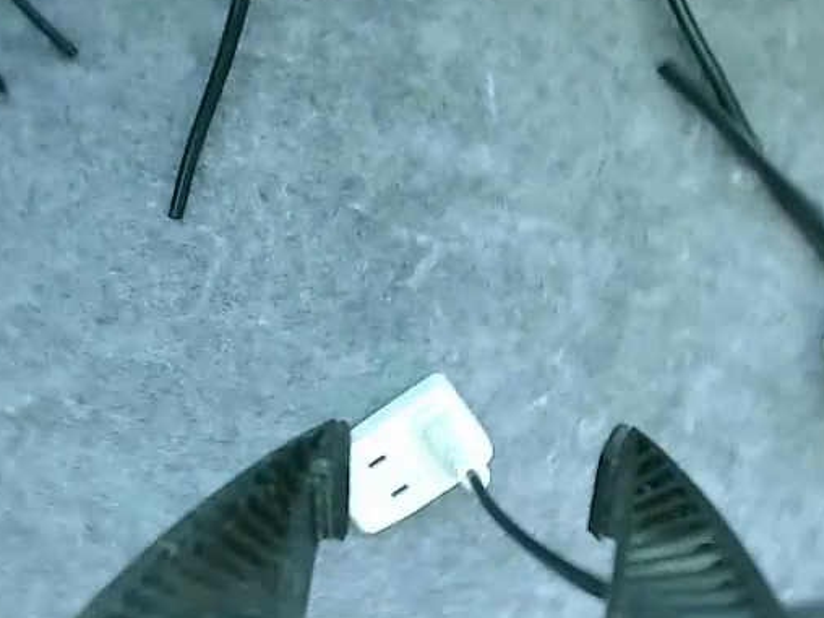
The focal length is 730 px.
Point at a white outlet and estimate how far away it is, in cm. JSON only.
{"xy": [409, 467], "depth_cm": 22.3}
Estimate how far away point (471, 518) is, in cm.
24.3
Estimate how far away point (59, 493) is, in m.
0.25
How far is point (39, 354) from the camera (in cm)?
24.3
